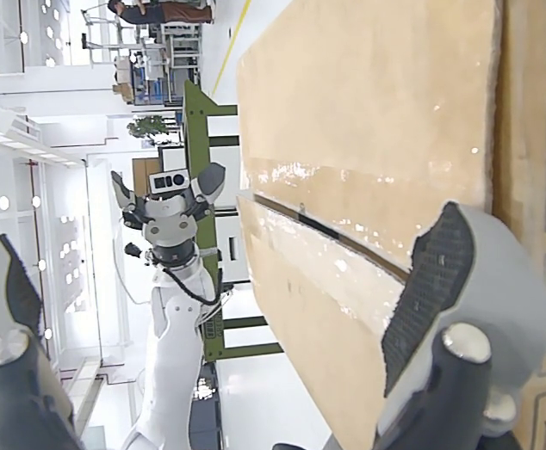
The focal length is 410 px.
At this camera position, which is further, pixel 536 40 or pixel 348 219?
pixel 348 219

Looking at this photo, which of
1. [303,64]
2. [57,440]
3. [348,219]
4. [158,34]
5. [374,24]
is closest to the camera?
[57,440]

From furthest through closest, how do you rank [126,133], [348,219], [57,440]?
[126,133], [348,219], [57,440]

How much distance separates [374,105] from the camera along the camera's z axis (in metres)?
0.136

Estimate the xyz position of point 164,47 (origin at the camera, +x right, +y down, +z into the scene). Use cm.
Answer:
(-148.7, -239.8, 530.4)

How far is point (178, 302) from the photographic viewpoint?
56.8 centimetres

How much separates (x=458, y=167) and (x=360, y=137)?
51 mm

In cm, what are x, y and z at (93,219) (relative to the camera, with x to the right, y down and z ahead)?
(-296.0, -9.5, 646.7)

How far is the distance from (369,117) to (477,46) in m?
0.048

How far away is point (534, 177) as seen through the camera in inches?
3.72

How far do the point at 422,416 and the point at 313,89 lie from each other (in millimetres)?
148

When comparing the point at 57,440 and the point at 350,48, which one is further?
the point at 350,48

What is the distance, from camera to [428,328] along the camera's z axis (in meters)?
0.081

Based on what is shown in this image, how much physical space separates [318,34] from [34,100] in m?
6.247

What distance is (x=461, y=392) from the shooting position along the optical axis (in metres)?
0.068

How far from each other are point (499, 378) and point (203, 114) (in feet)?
3.259

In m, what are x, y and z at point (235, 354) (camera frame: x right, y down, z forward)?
(-0.100, 0.325, 1.033)

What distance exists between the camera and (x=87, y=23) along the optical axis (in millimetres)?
5738

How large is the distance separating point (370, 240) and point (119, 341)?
716.8 cm

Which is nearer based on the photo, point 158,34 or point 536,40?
point 536,40

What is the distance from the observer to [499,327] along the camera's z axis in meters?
0.077

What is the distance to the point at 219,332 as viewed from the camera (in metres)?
1.028

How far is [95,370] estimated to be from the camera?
6.446 m
